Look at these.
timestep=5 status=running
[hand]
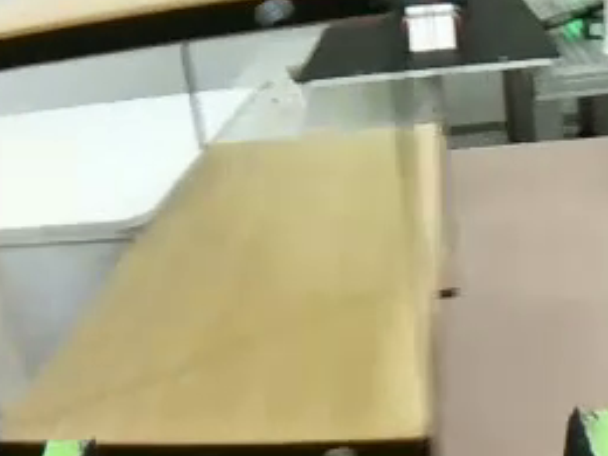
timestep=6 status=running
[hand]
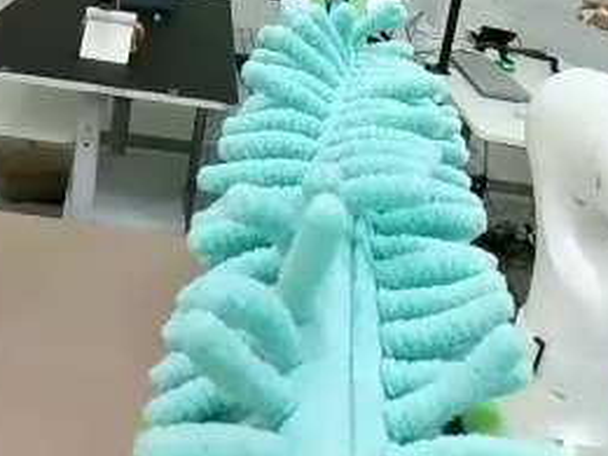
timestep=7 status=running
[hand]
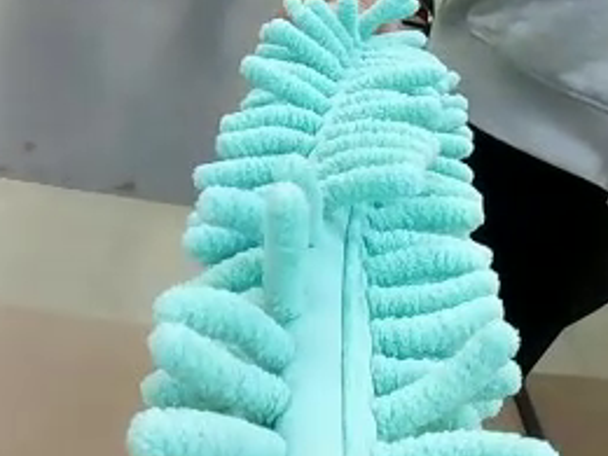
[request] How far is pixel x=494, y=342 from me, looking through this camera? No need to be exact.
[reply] 13 cm
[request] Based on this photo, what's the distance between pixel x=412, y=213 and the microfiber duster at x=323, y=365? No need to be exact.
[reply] 5 cm
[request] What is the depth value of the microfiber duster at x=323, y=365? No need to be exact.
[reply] 12 cm
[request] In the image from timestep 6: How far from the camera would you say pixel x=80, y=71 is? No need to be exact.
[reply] 160 cm
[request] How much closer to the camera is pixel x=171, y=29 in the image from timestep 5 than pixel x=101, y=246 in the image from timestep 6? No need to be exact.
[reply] 53 cm
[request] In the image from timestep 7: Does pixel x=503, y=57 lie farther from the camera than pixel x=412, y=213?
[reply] Yep
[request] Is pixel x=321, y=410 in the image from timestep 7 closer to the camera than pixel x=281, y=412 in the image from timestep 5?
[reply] Yep
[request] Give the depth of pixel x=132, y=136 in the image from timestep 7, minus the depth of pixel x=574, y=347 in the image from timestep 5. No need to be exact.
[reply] 146 cm
